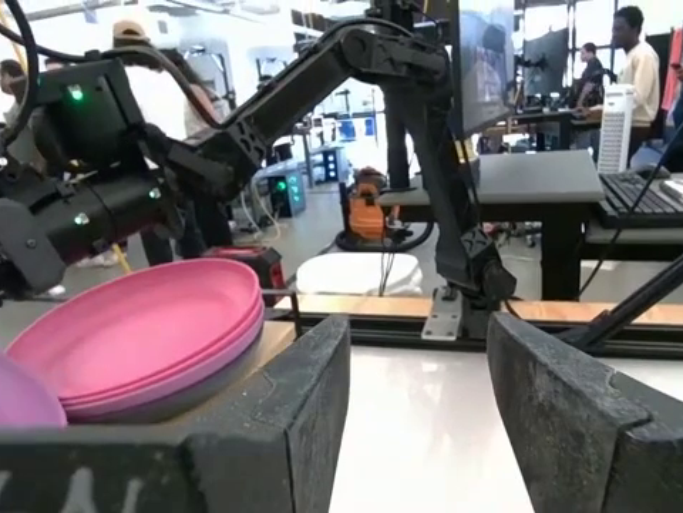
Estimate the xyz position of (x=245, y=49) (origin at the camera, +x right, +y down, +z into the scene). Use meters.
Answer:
(-0.970, -2.116, 4.814)

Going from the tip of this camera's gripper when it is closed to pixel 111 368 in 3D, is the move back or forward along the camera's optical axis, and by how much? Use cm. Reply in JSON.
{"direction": "forward", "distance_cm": 26.2}

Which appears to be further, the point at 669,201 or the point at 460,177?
the point at 669,201

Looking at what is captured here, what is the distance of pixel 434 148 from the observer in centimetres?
52.9

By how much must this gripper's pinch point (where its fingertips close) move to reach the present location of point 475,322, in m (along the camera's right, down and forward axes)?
(0.172, 0.074, 0.532)

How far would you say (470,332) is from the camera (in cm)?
64.2

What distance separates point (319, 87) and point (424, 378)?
1.226ft

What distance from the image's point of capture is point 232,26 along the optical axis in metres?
4.78

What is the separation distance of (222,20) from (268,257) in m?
3.33

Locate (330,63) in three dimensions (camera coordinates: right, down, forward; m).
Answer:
(-0.009, -0.188, 0.453)

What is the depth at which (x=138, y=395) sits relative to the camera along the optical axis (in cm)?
30.2

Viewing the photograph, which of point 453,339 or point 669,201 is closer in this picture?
point 453,339

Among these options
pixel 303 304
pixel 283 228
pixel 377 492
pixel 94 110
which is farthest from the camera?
pixel 283 228

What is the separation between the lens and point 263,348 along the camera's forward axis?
0.41 metres

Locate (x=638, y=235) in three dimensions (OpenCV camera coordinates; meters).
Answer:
(0.552, -0.039, 0.809)

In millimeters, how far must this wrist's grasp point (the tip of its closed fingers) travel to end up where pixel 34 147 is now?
334

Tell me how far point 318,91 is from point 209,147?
12.3 cm

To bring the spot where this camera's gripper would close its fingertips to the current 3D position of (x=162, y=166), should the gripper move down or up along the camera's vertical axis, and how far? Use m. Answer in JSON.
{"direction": "up", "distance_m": 0.093}

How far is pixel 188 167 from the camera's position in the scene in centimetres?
39.0

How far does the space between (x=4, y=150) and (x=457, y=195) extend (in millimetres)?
438

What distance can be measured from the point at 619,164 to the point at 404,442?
288.2cm

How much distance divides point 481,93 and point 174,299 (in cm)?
72.8

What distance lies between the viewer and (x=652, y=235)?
79.8 centimetres

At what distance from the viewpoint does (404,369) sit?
24.23 inches

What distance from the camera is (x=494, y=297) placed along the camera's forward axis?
2.020ft

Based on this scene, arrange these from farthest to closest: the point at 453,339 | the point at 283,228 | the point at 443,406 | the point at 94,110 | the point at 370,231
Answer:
the point at 283,228, the point at 370,231, the point at 453,339, the point at 443,406, the point at 94,110

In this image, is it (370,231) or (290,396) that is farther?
(370,231)
